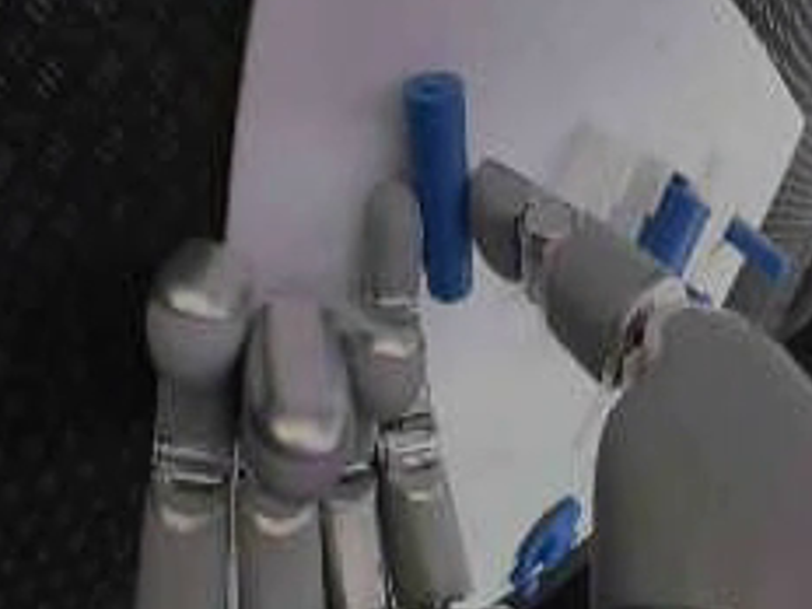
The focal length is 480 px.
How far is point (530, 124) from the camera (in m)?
0.14
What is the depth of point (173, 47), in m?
0.08
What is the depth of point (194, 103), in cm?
8.5
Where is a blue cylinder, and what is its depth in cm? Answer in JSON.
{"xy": [435, 124], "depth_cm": 10.6}
